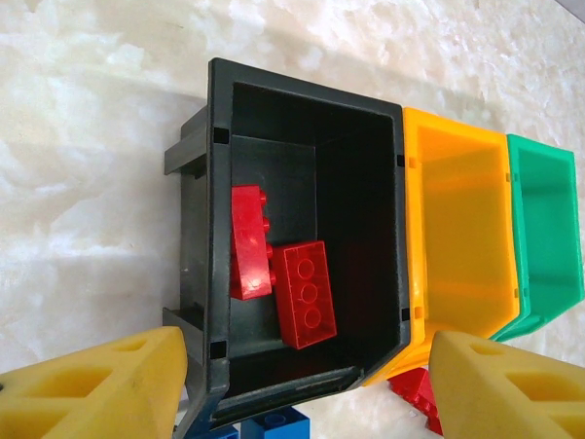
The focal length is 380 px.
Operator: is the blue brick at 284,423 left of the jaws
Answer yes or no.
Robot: yes
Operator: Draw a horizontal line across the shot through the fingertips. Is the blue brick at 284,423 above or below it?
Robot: The blue brick at 284,423 appears below the fingertips in the shot.
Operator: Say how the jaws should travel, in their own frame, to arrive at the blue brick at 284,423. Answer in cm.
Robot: Move the gripper 1.3 cm left, 14.0 cm down and 7.6 cm forward.
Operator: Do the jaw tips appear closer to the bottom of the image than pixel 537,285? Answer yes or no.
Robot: Yes.
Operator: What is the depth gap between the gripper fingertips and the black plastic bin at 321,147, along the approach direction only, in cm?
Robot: Something like 20.1 cm.
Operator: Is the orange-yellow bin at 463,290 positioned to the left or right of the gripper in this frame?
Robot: For the orange-yellow bin at 463,290, it's right.
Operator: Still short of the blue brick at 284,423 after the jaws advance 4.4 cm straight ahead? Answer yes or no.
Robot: yes
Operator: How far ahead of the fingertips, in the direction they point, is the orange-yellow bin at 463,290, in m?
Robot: About 0.186 m along the axis.
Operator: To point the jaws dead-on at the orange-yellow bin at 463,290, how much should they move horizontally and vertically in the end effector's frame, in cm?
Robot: Shift 12.9 cm right and 12.8 cm down.
